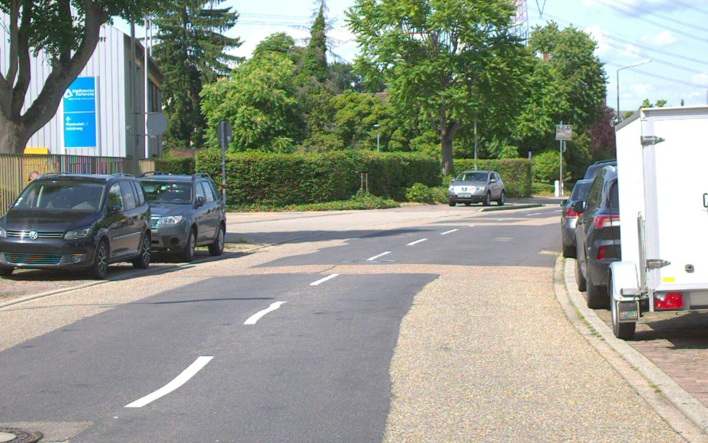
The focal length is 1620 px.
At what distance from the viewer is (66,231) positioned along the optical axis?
2488 centimetres

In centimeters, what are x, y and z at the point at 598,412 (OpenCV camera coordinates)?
(161, 125, 1068)

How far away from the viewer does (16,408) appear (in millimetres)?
10716

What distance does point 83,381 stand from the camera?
472 inches

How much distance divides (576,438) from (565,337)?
6.17 meters

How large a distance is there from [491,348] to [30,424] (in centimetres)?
558

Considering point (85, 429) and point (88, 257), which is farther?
point (88, 257)

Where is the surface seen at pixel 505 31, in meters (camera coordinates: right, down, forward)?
(7.46, -9.30, 79.70)

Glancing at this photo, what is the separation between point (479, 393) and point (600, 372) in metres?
1.79

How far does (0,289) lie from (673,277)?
1246cm

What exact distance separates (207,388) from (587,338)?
17.0ft

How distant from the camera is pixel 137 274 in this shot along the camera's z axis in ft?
89.6

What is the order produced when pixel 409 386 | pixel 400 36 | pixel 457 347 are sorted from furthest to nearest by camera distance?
pixel 400 36, pixel 457 347, pixel 409 386

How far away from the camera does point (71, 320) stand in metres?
17.9

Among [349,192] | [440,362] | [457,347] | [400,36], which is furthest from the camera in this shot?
[400,36]

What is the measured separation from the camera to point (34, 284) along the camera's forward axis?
80.5 feet

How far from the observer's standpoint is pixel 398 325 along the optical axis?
651 inches

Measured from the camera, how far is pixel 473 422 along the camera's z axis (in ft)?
33.1

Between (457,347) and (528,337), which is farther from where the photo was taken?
(528,337)

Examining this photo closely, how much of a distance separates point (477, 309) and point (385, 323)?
2389mm

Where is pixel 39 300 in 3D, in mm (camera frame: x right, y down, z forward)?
(-4230, 1050, 21725)

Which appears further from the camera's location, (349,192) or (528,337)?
(349,192)

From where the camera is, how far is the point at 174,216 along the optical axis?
30.5 metres
